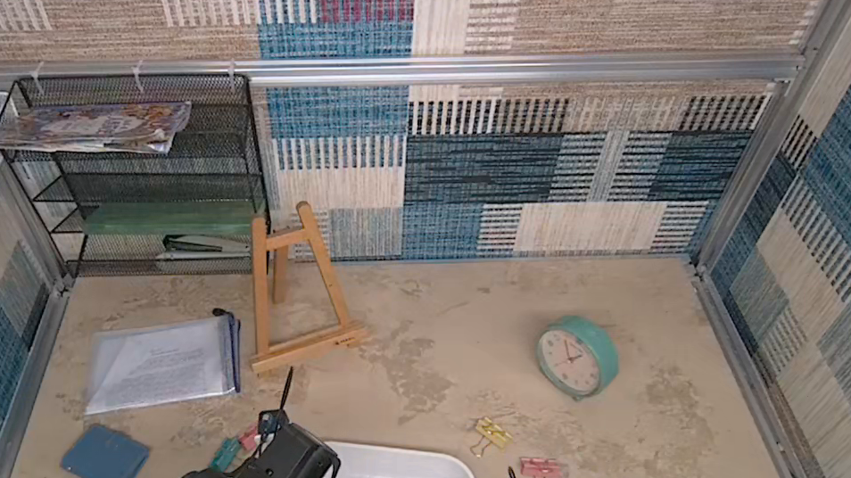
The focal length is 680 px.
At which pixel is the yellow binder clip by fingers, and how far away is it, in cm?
(498, 437), 98.3 cm
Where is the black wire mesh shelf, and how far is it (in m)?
(127, 175), 1.091 m
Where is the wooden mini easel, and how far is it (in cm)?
(266, 354), 104.6 cm
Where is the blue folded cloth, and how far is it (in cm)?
(106, 459), 97.2 cm
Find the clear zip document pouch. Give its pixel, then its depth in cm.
(133, 369), 108.4 cm
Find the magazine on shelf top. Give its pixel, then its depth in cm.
(93, 127), 87.9 cm
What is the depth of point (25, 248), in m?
1.163
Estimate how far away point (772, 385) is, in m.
1.086
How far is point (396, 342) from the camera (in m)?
1.117
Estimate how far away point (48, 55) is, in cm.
93.9
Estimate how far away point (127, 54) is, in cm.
94.3
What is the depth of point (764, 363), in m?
1.106
